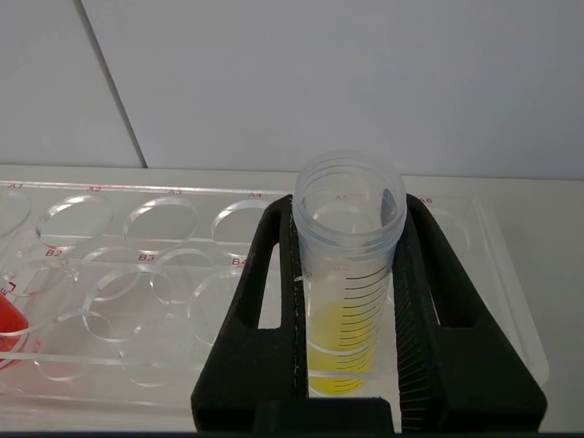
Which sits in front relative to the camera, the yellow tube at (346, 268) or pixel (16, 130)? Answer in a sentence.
I'd say the yellow tube at (346, 268).
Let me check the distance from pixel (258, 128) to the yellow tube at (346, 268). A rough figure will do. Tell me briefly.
172 millimetres or so.
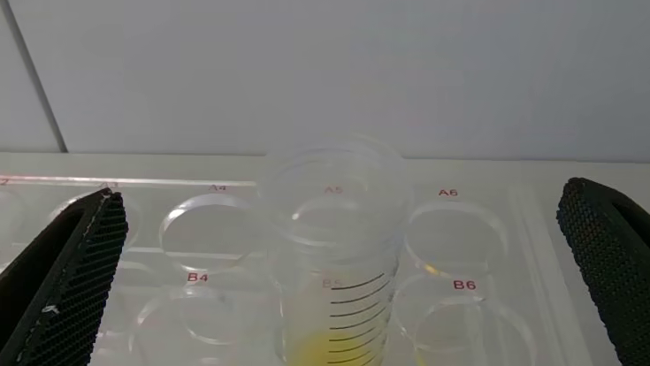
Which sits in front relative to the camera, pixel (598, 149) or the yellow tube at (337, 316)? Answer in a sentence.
I'd say the yellow tube at (337, 316).
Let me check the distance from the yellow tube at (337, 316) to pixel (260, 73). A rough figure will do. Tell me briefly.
179 millimetres or so.
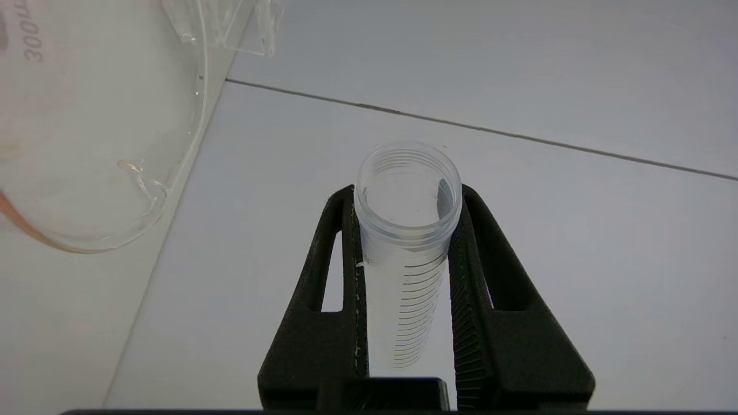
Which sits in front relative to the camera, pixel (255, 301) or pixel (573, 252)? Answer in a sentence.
I'd say pixel (255, 301).
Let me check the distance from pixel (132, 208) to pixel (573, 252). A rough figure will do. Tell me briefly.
401 millimetres or so.
